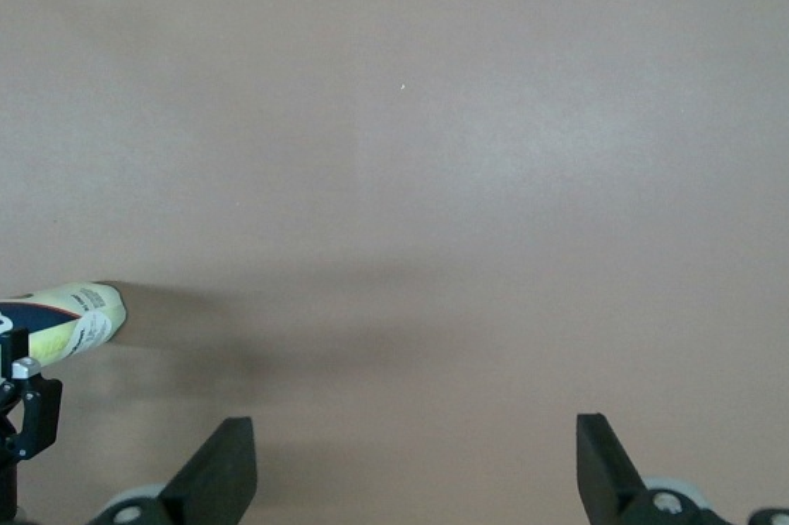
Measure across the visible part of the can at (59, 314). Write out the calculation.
Actual span ≈ 6.9 cm
Edge pixels: (53, 288), (69, 354)
Span in the image = √((69 - 53)² + (354 - 288)²) = 68 px
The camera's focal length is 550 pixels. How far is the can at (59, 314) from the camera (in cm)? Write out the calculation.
Depth = focal length × actual span / span in the image = 550 × 6.9 / 68 = 55.8 cm
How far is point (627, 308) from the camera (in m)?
0.62
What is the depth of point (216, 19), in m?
0.60
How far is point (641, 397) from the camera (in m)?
0.63
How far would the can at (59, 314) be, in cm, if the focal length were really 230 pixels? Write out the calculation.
Depth = focal length × actual span / span in the image = 230 × 6.9 / 68 = 23.3 cm
